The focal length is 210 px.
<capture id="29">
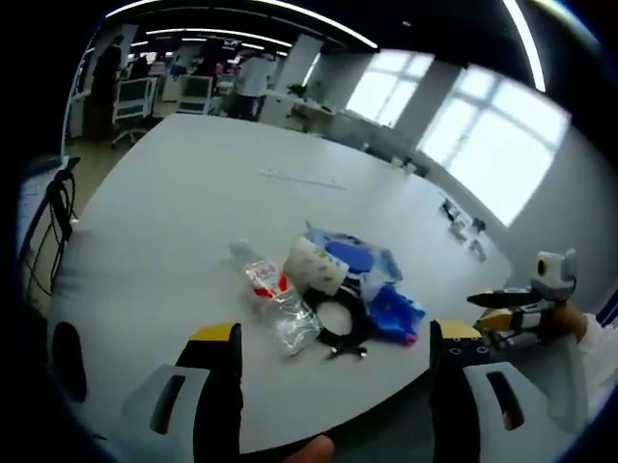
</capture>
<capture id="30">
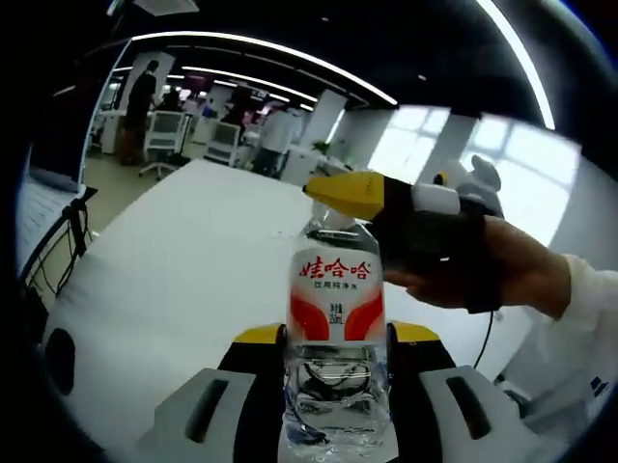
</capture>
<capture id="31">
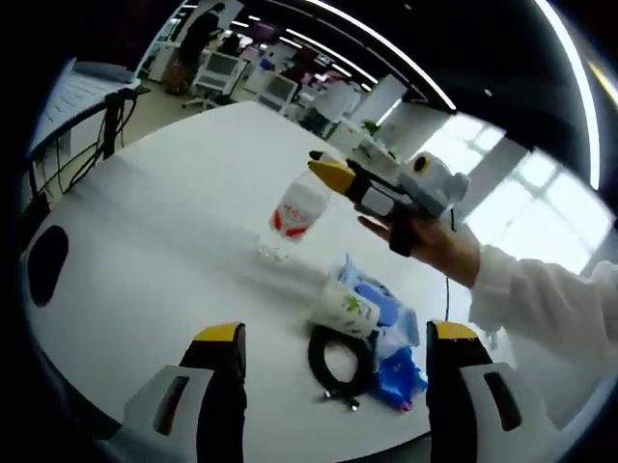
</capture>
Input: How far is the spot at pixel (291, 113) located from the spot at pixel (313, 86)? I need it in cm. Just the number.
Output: 94.5
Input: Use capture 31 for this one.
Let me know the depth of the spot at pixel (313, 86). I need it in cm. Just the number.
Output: 281.0
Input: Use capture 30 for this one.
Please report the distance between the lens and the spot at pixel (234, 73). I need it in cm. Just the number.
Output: 369.0
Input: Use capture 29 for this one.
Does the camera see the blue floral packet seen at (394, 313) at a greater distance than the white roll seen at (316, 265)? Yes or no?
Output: yes
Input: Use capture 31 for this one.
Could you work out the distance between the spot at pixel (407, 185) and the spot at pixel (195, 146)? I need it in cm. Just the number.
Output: 43.4
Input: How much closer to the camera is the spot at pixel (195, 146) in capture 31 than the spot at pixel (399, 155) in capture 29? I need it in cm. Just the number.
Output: 203.4
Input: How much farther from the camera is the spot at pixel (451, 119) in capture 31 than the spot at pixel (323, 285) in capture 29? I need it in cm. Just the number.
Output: 313.2
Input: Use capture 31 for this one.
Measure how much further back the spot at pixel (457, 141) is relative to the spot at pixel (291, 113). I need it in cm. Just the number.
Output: 64.4
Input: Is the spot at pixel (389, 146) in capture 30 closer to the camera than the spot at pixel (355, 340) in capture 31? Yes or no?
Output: no
